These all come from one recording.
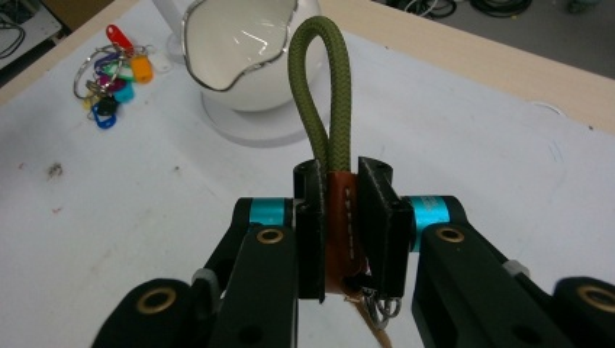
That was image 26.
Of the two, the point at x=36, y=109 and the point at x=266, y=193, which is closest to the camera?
the point at x=266, y=193
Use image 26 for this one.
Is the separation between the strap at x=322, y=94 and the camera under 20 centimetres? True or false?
false
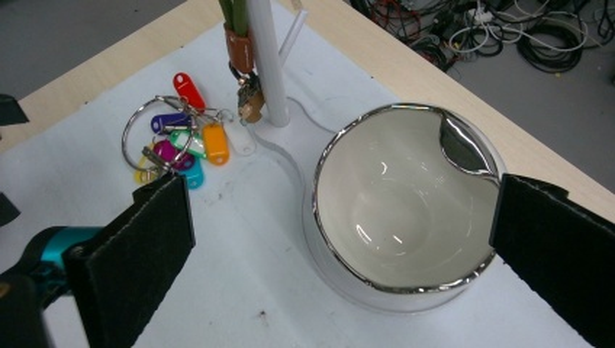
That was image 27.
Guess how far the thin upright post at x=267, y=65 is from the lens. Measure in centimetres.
around 23.9 centimetres
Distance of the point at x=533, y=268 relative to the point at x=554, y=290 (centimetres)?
around 0.7 centimetres
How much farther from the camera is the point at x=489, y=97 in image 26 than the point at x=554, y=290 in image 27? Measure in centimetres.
22.0 centimetres
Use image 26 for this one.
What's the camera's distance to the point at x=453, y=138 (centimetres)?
around 28.3 centimetres
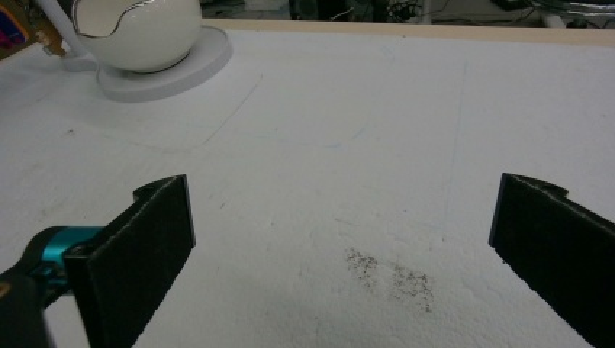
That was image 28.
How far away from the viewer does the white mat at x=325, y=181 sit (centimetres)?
around 23.3 centimetres
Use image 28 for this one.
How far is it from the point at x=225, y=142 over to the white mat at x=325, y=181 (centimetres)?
around 10.3 centimetres
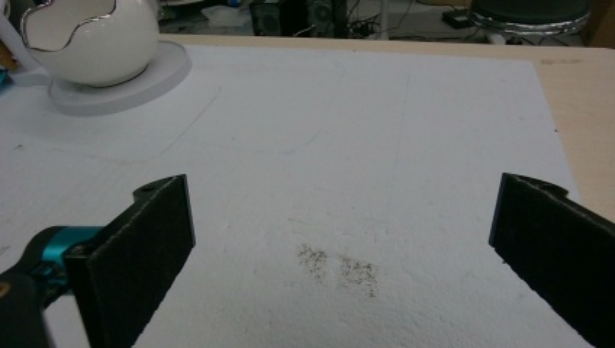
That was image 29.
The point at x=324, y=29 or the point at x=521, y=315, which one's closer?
the point at x=521, y=315
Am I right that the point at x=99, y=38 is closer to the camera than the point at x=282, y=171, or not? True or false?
false
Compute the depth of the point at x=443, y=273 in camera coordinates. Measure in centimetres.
around 18.5 centimetres
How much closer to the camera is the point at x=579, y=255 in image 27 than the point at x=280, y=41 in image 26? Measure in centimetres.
25.9 centimetres
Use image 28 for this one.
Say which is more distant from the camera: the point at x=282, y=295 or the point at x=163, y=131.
the point at x=163, y=131
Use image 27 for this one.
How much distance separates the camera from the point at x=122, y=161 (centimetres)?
around 32.5 centimetres
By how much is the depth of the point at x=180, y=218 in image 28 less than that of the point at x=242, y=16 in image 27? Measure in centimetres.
10.4 centimetres
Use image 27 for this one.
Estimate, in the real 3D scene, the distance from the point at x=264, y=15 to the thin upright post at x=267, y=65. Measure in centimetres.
around 4.6 centimetres
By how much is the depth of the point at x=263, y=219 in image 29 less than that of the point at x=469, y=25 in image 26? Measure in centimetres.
98.2 centimetres
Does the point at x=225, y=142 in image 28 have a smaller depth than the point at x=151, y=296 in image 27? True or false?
false
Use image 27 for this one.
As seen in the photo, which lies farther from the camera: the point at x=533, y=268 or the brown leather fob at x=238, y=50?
the brown leather fob at x=238, y=50
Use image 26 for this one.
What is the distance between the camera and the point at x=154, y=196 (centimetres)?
around 31.6 centimetres
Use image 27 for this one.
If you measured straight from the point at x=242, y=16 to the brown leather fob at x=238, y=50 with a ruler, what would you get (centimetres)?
around 2.5 centimetres
